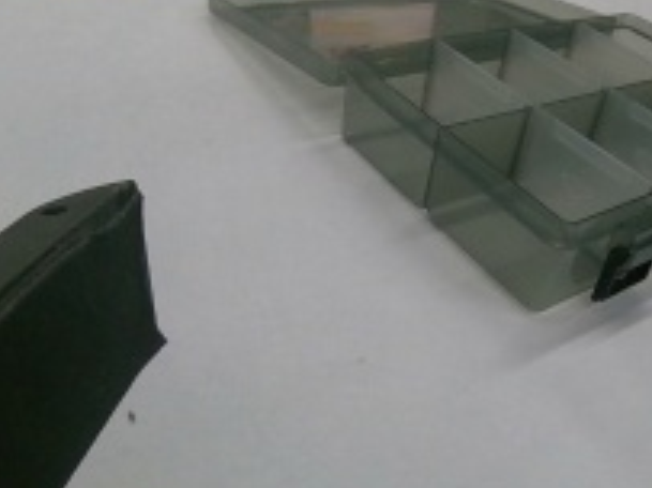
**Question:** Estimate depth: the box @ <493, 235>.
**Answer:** It's roughly 24cm from the lens.

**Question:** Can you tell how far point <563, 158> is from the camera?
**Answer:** Approximately 26cm.

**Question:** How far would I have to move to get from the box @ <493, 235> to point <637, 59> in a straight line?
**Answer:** Straight line: 15cm.

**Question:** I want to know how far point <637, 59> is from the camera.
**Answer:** 32cm.

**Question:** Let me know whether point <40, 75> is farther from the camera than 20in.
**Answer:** no

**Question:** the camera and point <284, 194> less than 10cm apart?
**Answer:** no

